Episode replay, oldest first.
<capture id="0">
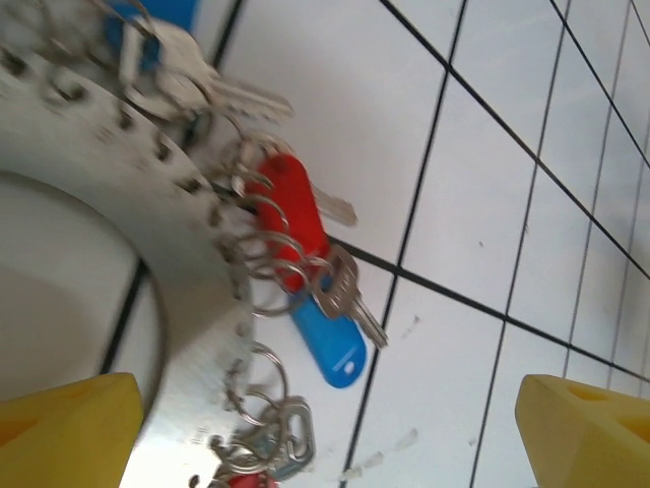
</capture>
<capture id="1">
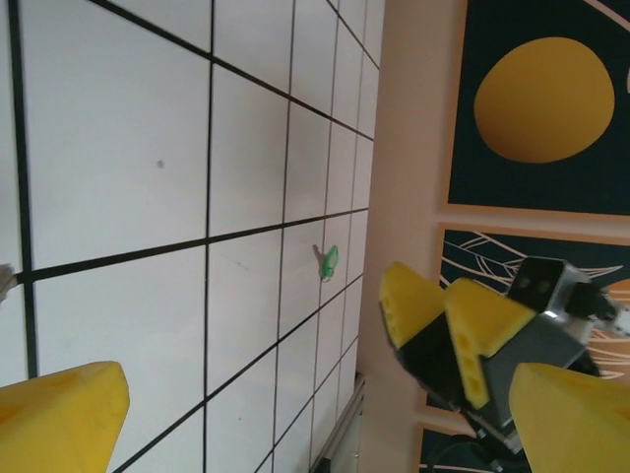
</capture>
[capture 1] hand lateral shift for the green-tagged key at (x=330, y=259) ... right by 0.6 inches
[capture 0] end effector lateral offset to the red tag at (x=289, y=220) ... left by 0.5 inches
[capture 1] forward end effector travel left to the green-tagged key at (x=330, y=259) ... 12.2 inches
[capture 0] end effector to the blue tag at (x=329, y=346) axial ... 1.8 inches
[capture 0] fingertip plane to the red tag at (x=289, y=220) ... 1.9 inches
